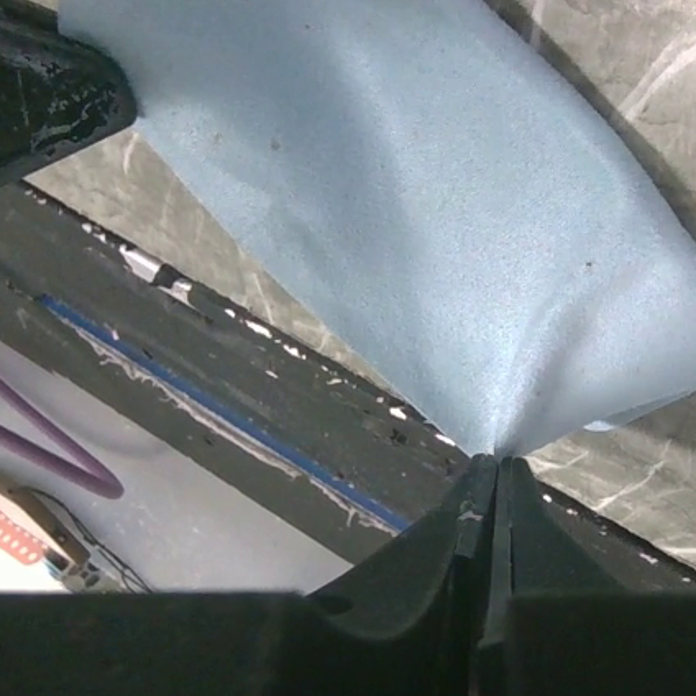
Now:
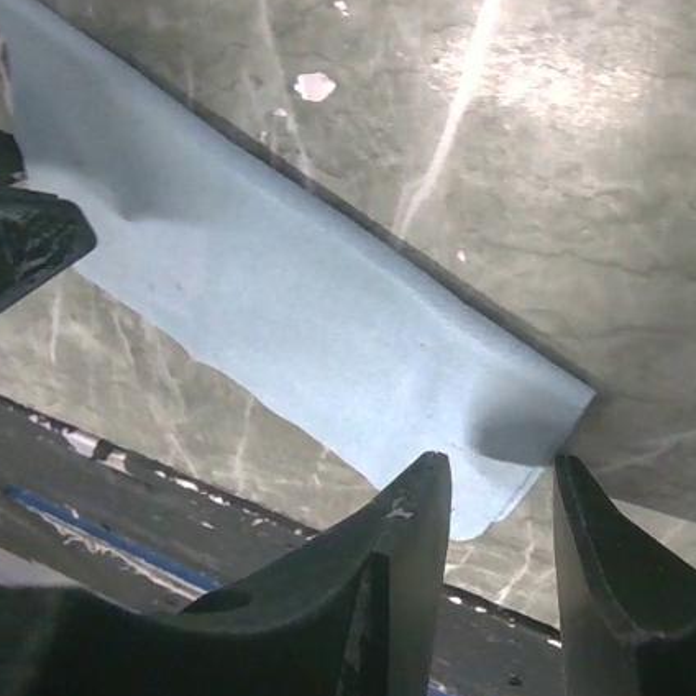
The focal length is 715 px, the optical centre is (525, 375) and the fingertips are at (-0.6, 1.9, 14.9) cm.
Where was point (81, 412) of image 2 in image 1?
[146, 231]
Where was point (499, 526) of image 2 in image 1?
[630, 438]
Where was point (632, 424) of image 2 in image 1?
out of view
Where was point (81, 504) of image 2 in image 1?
[124, 326]
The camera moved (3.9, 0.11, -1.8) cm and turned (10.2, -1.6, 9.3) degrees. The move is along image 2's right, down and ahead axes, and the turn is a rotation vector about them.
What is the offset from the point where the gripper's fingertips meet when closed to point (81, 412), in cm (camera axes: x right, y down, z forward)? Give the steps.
In image 1: (146, 231)
Lens distortion: small
Corrected for the turn = (146, 231) rotated by (-10.2, 1.6, -9.3) degrees = (168, 420)
Parallax in x = 168 − 81 = 87 px
Pixels from centre = 168 − 525 = -357 px
Depth = (focal length × move right − pixels from centre × move ahead) ÷ parallax = (715 × 3.9 − (-357) × (-1.8)) ÷ 87 = (2788.5 − 642.6) ÷ 87 = 2145.9 ÷ 87 = 24.7 cm
Right of the camera ≈ -15.5 cm
Down from the camera ≈ 1.3 cm
Offset = (right, down, depth) − fingertips = (-15.5, 1.3, 24.7) − (-0.6, 1.9, 14.9) = (-14.9, -0.6, 9.8) cm
Would closing now pinch that exact spot? no
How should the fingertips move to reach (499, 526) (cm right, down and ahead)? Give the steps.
In image 1: (630, 438)
Lens distortion: small
Corrected for the turn = (630, 438) rotated by (-10.2, 1.6, -9.3) degrees = (674, 549)
Parallax in x = 674 − 499 = 175 px
Pixels from centre = 674 − 525 = 149 px
Depth = (focal length × move right − pixels from centre × move ahead) ÷ parallax = (715 × 3.9 − 149 × (-1.8)) ÷ 175 = (2788.5 − (-268.2)) ÷ 175 = 3056.7 ÷ 175 = 17.5 cm
Right of the camera = (x − centre x) × depth ÷ focal length = (499 − 525) × 17.5 ÷ 715 = -0.6 cm
Down from the camera = (y − centre y) × depth ÷ focal length = (526 − 375) × 17.5 ÷ 715 = 3.7 cm
Offset = (right, down, depth) − fingertips = (-0.6, 3.7, 17.5) − (-0.6, 1.9, 14.9) = (0.0, 1.8, 2.6) cm
Would closing now pinch that exact spot? no
